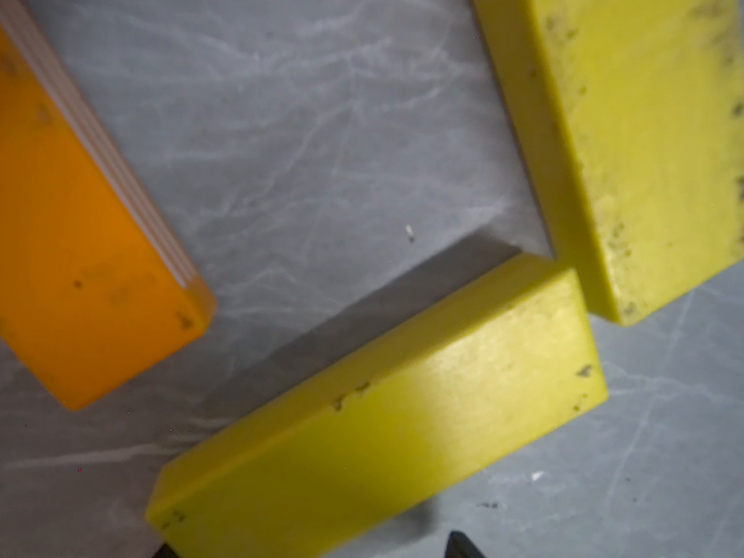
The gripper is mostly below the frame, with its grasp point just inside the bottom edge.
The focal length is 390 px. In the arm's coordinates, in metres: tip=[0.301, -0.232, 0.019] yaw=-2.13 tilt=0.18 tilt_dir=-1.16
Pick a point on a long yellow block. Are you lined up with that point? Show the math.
Long yellow block: at (641, 146)
Going straight down, the gripper lands at: (318, 540)
Error right in the image ~ 0.051 m
Error up in the image ~ 0.085 m
Image right, in the arm's axes = (cos(yaw), sin(yaw)) = (cos(-2.13), sin(-2.13)) = (-0.531, -0.848)
Image up, in the arm's axes = (-sin(yaw), cos(yaw)) = (0.848, -0.531)
Move = error right * image right + error up * image up = 0.051 * (-0.531, -0.848) + 0.085 * (0.848, -0.531) = (0.045, -0.088) m
New position = tip + move = (0.301, -0.232) + (0.045, -0.088) = (0.346, -0.320) m
Length of the move = sqrt(0.045**2 + (-0.088)**2) = 0.099 m
Lined up (within 0.02 m)? 0.099 >= 0.02, so no
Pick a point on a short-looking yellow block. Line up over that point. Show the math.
Short-looking yellow block: at (377, 428)
Going straight down, the gripper lands at: (318, 540)
Error right in the image ~ 0.011 m
Error up in the image ~ 0.040 m
Image right, in the arm's axes = (cos(yaw), sin(yaw)) = (cos(-2.13), sin(-2.13)) = (-0.531, -0.848)
Image up, in the arm's axes = (-sin(yaw), cos(yaw)) = (0.848, -0.531)
Move = error right * image right + error up * image up = 0.011 * (-0.531, -0.848) + 0.040 * (0.848, -0.531) = (0.028, -0.031) m
New position = tip + move = (0.301, -0.232) + (0.028, -0.031) = (0.329, -0.263) m
Length of the move = sqrt(0.028**2 + (-0.031)**2) = 0.042 m
Lined up before moving (within 0.02 m)? 0.042 >= 0.02, so no
